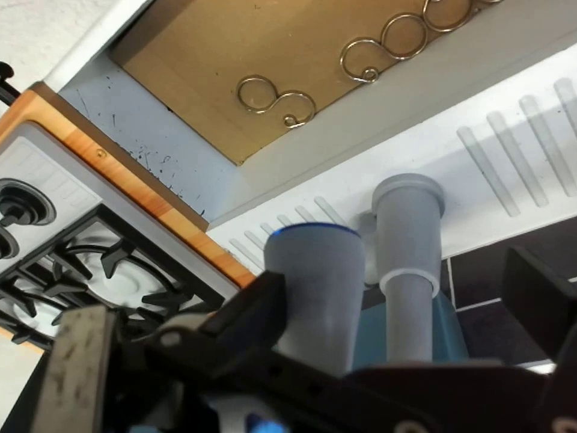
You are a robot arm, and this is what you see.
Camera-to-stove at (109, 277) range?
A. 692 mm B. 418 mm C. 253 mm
B
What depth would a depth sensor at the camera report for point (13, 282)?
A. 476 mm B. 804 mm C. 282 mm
A
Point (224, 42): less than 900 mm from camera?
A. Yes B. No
A
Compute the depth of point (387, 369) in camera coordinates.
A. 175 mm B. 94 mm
B
